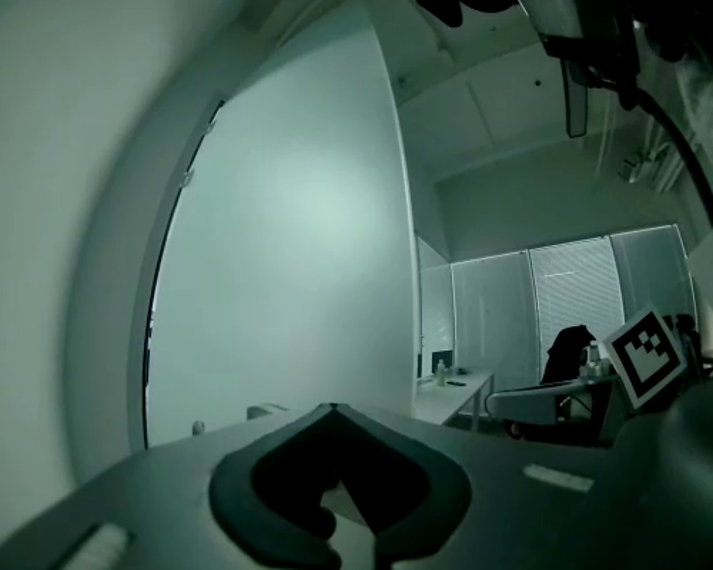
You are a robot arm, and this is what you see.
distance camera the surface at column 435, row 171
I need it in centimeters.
325.5 cm
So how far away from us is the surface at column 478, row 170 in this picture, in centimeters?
309.5 cm
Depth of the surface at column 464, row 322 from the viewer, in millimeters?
3019 mm
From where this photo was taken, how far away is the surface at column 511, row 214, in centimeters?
274.0 cm
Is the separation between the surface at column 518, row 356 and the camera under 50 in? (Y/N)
N
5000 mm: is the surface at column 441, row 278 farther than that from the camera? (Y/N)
N
